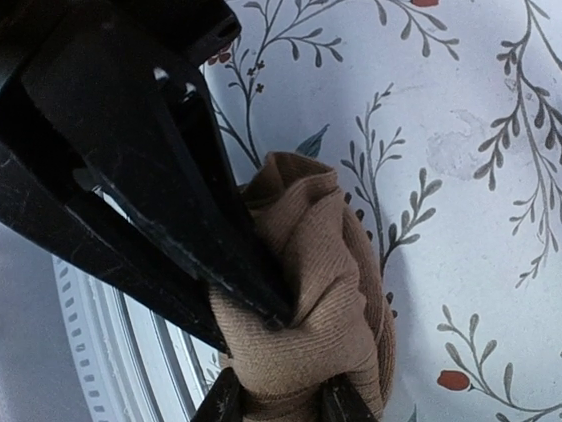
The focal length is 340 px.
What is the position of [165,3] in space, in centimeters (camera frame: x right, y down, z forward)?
(-3.0, -5.3, 7.3)

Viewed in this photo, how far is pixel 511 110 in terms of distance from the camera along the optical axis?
0.087m

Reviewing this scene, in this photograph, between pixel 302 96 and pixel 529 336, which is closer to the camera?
pixel 529 336

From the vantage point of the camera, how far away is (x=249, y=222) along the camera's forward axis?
0.089m

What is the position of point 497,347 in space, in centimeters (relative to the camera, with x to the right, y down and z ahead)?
(6.6, 4.2, 8.4)

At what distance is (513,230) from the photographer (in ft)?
0.280

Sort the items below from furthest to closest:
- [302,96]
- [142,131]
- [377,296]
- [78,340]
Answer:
[78,340] > [302,96] > [377,296] > [142,131]

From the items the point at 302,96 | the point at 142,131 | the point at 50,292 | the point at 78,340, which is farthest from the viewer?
the point at 50,292

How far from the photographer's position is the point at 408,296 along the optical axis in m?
0.100

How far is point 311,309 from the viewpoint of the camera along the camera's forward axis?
0.265 feet

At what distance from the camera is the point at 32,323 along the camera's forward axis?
0.245 m

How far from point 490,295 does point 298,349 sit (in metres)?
0.060

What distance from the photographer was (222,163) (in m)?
0.094

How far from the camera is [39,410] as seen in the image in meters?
0.246

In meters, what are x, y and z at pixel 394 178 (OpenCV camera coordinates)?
(0.037, -0.010, 0.106)

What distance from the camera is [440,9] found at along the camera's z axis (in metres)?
0.099

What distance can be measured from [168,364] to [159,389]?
1.9 cm

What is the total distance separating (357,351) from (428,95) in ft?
0.269

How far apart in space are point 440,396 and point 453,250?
0.048 m

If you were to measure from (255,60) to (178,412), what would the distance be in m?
0.171

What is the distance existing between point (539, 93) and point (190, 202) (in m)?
0.107

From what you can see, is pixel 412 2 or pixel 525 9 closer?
pixel 525 9

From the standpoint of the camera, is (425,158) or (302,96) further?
(302,96)
